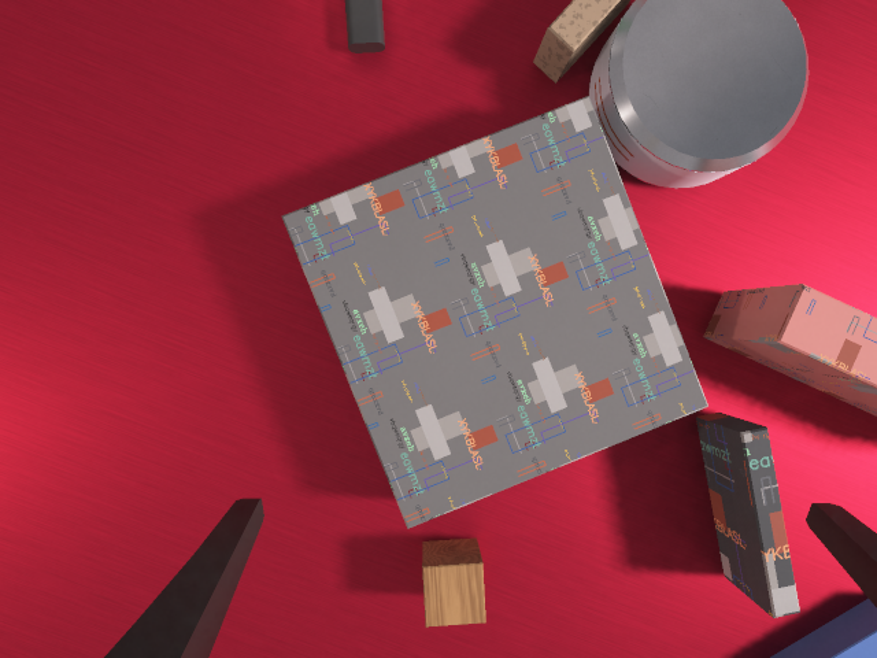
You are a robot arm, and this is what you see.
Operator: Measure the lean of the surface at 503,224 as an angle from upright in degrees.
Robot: 90 deg.
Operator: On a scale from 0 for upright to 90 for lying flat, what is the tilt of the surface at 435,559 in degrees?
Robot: 1 deg.
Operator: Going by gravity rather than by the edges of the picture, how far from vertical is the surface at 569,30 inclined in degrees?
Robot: 90 deg.
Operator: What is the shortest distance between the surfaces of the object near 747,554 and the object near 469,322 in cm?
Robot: 1.6 cm.
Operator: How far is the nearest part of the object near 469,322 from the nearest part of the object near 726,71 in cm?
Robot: 1.0 cm.
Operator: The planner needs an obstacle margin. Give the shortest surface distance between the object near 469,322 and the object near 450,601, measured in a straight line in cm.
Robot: 2.0 cm.
